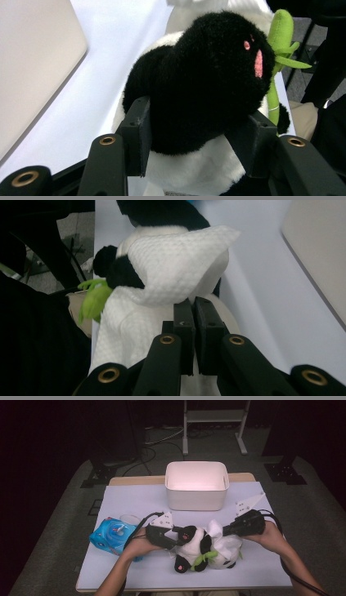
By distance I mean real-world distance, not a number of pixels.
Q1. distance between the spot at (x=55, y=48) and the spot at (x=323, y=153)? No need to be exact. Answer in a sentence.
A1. It's about 0.44 m.

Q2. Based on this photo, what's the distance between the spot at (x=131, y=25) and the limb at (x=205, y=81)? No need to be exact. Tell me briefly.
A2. Estimated: 0.33 m.

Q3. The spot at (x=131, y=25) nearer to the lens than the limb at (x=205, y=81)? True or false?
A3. False

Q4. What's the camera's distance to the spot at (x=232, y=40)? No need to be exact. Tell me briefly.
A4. About 0.07 m.

